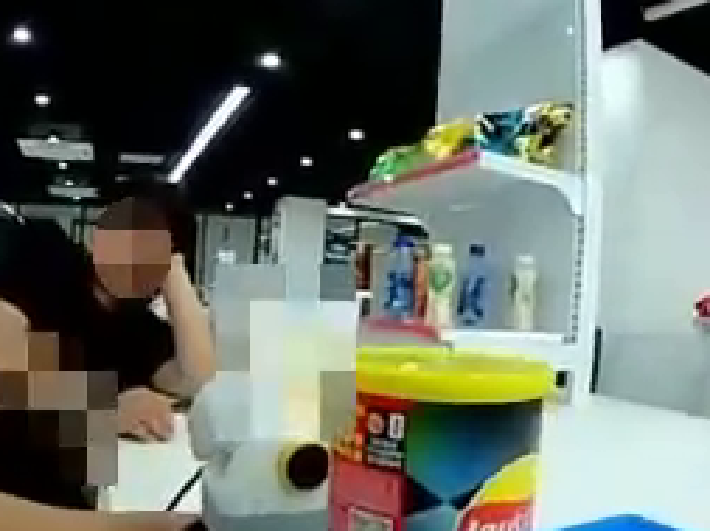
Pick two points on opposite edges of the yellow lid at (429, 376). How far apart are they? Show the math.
True span ≈ 5.7 cm
Edges: (357, 376), (554, 376)
Apparent span = 554 - 357 = 197 px
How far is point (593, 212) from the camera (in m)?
1.29
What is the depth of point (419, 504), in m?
0.15
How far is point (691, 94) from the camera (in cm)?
293.2
